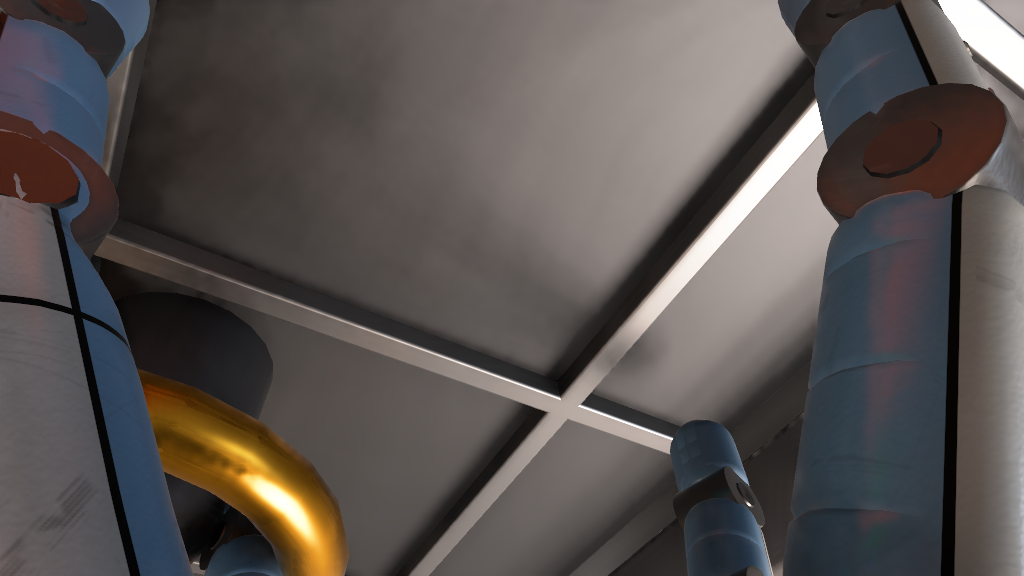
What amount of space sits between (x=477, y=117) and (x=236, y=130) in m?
0.056

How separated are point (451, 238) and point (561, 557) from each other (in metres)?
0.169

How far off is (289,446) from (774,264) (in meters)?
0.137

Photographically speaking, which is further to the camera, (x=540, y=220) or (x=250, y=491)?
(x=540, y=220)

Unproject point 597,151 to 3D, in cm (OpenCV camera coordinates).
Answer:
(2.1, -3.4, 15.1)

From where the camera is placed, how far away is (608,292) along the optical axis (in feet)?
0.585

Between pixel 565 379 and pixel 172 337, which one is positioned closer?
pixel 172 337

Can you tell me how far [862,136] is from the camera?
0.067 meters

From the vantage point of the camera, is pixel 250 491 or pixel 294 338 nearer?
pixel 250 491

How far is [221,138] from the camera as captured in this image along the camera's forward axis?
0.144 m

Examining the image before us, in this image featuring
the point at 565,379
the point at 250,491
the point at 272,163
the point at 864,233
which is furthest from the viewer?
the point at 565,379

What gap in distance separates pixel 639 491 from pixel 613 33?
0.569 ft

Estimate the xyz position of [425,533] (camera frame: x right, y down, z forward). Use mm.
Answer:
(-35, 100, 248)

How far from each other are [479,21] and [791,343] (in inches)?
5.43

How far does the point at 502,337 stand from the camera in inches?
7.34

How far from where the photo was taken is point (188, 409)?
4.36 inches

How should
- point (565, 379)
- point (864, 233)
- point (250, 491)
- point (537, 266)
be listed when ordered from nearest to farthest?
point (864, 233), point (250, 491), point (537, 266), point (565, 379)

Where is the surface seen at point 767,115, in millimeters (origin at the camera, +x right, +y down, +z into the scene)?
(62, -42, 148)

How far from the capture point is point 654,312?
17.2 cm

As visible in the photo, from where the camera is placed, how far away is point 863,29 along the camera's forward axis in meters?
0.077

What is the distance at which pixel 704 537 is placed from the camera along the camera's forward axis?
0.140m

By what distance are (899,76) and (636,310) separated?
0.107m

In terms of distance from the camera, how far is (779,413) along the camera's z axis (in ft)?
0.808
